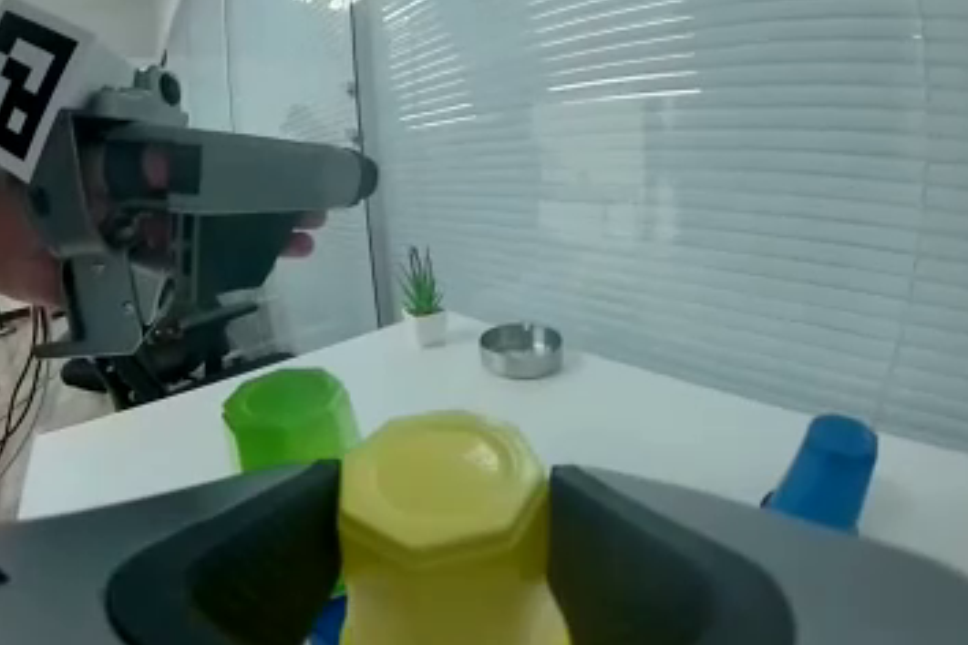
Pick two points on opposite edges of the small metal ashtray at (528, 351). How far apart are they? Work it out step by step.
True size ≈ 9.6 cm
Endpoints: (482, 351), (561, 351)
Size in pixels = 561 - 482 = 79 px
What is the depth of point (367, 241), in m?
0.890
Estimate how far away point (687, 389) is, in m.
0.377
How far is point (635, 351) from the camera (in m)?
0.505
